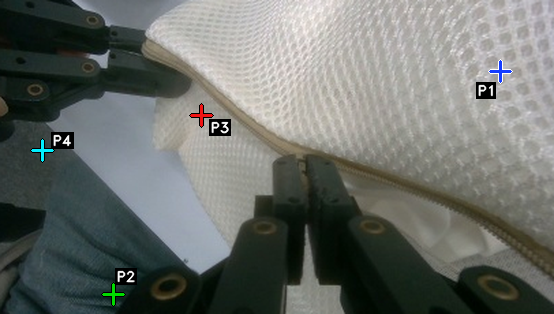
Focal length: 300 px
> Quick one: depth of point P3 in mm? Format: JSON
{"value_mm": 164}
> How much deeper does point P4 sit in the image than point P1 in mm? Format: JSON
{"value_mm": 926}
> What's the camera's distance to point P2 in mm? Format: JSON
{"value_mm": 261}
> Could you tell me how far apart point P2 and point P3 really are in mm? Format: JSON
{"value_mm": 203}
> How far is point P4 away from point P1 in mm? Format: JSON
{"value_mm": 1254}
